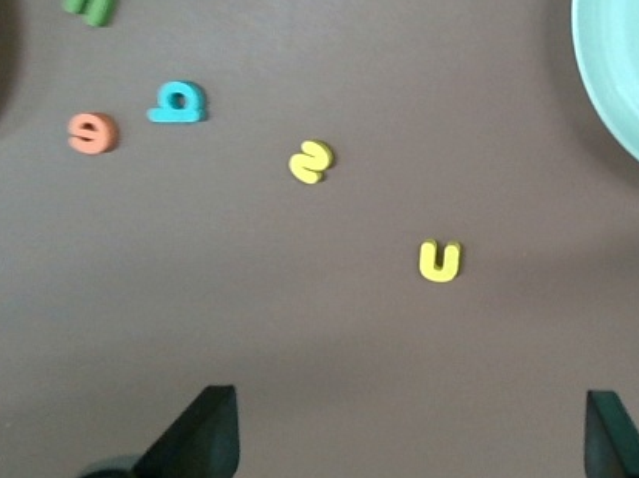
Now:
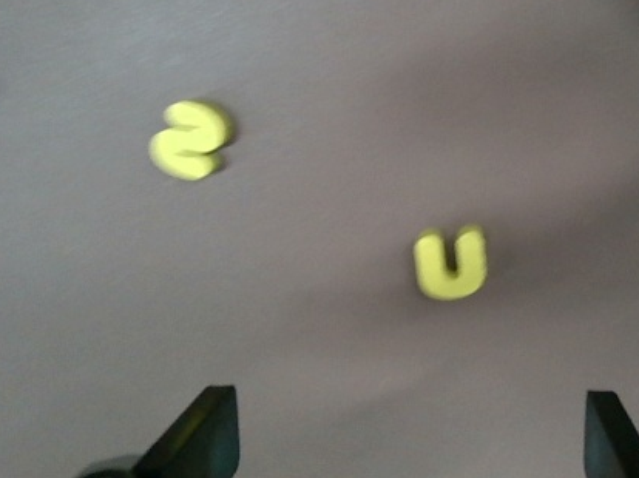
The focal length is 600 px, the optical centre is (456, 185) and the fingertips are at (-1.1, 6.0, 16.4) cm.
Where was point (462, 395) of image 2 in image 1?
[430, 340]
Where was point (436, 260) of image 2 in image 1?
[431, 256]
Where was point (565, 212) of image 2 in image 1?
[511, 246]
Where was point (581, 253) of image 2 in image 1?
[516, 272]
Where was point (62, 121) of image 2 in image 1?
[245, 137]
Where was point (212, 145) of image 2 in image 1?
[322, 167]
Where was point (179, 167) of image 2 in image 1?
[302, 174]
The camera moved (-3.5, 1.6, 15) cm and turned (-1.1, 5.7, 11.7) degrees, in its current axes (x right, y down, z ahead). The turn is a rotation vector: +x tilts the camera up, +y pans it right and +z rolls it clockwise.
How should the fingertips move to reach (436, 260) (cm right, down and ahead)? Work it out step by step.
Match in image 1: (431, 256)
Lens distortion: small
Corrected for the turn = (431, 256) rotated by (1.1, -5.7, -11.7) degrees = (385, 255)
Disparity in x = 385 - 436 = -51 px
Pixels from centre = 385 - 456 = -71 px
Depth = (focal length · move right - pixels from centre · move ahead) / disparity = (600 · (-3.5) - (-71) · 15) / (-51) = (-2100 - (-1065)) / (-51) = -1035 / (-51) = 20.3 cm
Right of the camera = (x - centre x) · depth / focal length = (436 - 456) · 20.3 / 600 = -0.7 cm
Down from the camera = (y - centre y) · depth / focal length = (260 - 185) · 20.3 / 600 = 2.5 cm
Offset = (right, down, depth) - fingertips = (-0.7, 2.5, 20.3) - (-1.1, 6.0, 16.4) = (0.4, -3.5, 3.9) cm
Between the fingers? no
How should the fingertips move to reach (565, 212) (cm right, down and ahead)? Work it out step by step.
Match in image 1: (511, 246)
Lens distortion: small
Corrected for the turn = (511, 246) rotated by (1.1, -5.7, -11.7) degrees = (461, 228)
Disparity in x = 461 - 565 = -104 px
Pixels from centre = 461 - 456 = 5 px
Depth = (focal length · move right - pixels from centre · move ahead) / disparity = (600 · (-3.5) - 5 · 15) / (-104) = (-2100 - 75) / (-104) = -2175 / (-104) = 20.9 cm
Right of the camera = (x - centre x) · depth / focal length = (565 - 456) · 20.9 / 600 = 3.8 cm
Down from the camera = (y - centre y) · depth / focal length = (212 - 185) · 20.9 / 600 = 0.9 cm
Offset = (right, down, depth) - fingertips = (3.8, 0.9, 20.9) - (-1.1, 6.0, 16.4) = (4.9, -5.1, 4.5) cm
Between the fingers? no
